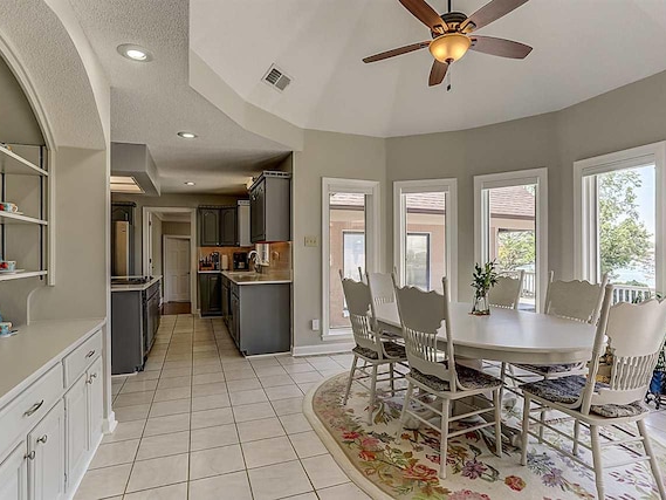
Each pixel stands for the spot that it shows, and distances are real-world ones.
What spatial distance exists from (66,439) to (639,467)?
315cm

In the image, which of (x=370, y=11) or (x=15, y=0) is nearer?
(x=15, y=0)

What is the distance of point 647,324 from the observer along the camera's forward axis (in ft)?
6.11

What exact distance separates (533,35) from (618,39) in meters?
0.66

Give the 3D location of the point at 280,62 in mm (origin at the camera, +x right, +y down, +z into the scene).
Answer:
(-505, -1786, 3675)

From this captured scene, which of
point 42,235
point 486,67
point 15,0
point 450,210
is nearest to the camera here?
point 15,0

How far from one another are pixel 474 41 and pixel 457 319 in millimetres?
1916

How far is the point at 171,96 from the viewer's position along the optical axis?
303 cm

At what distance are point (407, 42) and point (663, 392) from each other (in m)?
3.76

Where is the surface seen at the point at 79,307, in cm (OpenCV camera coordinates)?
(-174, 39, 261)

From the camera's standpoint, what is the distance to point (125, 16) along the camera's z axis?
2.00m

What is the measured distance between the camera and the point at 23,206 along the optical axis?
8.05 ft

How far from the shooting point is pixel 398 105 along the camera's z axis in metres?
4.60

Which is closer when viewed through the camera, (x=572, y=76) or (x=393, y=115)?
(x=572, y=76)

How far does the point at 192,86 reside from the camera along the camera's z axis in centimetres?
292

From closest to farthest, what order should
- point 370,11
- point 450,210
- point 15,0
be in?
point 15,0 < point 370,11 < point 450,210

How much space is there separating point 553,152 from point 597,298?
6.82 feet

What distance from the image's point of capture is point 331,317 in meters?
4.98

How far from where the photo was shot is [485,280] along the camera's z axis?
9.59 feet

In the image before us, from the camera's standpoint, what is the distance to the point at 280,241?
514cm

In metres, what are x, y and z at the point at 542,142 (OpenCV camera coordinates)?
(2.30, -1.18, 4.29)

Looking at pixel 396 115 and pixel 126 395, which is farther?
pixel 396 115

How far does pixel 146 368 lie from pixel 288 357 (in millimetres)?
1570
